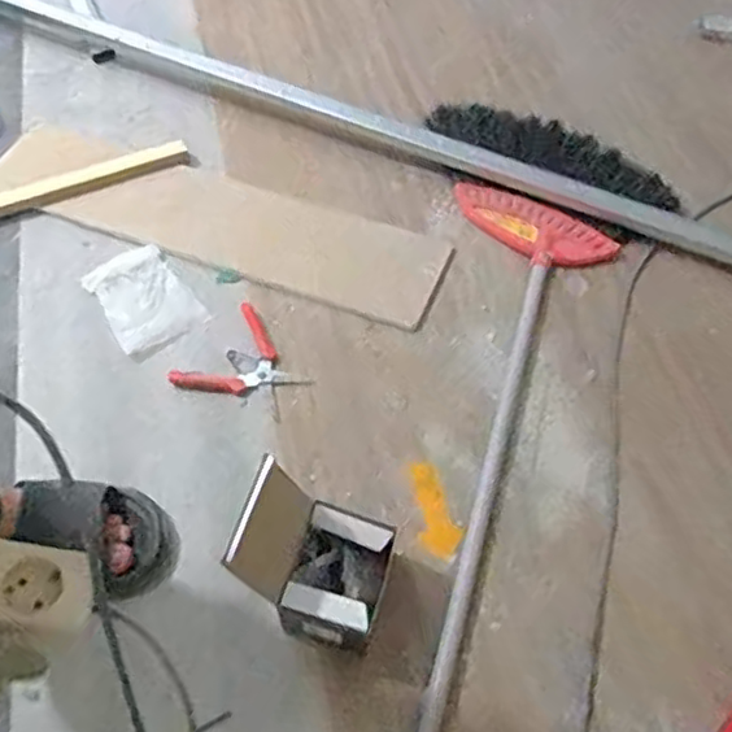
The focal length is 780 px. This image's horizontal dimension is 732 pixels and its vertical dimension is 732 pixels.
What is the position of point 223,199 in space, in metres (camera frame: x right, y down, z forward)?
(-0.213, -0.250, 1.166)

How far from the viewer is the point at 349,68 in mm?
1399

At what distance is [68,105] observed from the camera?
4.404ft

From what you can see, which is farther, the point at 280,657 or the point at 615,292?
the point at 615,292

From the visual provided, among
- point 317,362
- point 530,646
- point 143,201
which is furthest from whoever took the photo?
point 143,201

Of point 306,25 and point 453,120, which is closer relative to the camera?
point 453,120

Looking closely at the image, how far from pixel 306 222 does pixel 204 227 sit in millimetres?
153

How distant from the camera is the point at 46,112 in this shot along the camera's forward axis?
1335 mm

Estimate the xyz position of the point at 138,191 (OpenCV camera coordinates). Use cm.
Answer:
(-34.6, -26.5, 118.5)

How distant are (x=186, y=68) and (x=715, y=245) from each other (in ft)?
2.887

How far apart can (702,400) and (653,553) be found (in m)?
0.223

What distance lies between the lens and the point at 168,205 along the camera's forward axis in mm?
1169

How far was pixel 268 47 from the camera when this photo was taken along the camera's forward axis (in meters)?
1.472

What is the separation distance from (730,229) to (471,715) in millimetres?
766

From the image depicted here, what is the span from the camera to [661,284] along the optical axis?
41.51 inches

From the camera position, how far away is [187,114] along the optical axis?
1.319 metres

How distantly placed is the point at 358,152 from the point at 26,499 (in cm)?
70.4

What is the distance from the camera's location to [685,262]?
106.9cm

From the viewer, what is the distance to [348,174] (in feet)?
3.983

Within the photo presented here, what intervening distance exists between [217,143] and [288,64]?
0.833 feet

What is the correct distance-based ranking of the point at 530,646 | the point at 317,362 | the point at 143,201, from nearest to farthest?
the point at 530,646 < the point at 317,362 < the point at 143,201

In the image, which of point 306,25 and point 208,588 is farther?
point 306,25

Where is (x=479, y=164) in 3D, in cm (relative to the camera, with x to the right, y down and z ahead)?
(16.6, -29.6, 114.2)
